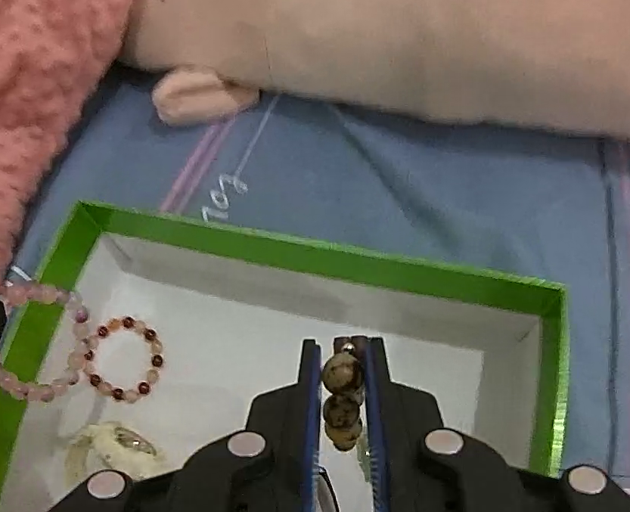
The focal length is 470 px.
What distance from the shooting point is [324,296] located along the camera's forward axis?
26.2 centimetres

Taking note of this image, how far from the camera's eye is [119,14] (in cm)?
33.5

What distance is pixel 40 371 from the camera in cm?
24.0

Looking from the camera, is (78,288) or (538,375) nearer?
(538,375)

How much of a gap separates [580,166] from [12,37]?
0.467 m

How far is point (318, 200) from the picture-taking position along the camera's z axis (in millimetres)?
326

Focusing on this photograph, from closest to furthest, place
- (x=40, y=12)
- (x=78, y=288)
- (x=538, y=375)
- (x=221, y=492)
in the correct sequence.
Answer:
1. (x=221, y=492)
2. (x=538, y=375)
3. (x=78, y=288)
4. (x=40, y=12)

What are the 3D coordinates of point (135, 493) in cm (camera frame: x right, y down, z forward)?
(-3.2, 4.1, 6.9)

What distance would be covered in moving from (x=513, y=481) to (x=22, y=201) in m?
0.389

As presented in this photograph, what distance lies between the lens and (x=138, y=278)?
0.309 m

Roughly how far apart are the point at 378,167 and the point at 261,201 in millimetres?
88

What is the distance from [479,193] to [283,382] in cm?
18.4

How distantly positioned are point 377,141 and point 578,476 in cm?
30.1

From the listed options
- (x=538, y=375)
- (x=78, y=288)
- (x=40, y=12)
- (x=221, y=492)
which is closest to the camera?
(x=221, y=492)

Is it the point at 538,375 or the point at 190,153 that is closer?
the point at 538,375

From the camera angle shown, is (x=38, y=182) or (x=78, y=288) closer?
(x=78, y=288)

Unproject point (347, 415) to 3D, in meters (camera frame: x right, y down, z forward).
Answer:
(0.009, 0.045, 0.126)

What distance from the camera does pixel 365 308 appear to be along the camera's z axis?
10.24 inches

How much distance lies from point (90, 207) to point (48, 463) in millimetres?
169

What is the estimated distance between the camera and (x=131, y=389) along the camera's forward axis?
27.0cm

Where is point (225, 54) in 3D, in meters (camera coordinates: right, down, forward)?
(-0.073, -0.160, 0.343)

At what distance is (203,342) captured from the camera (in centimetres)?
28.1

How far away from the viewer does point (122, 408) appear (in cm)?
26.4
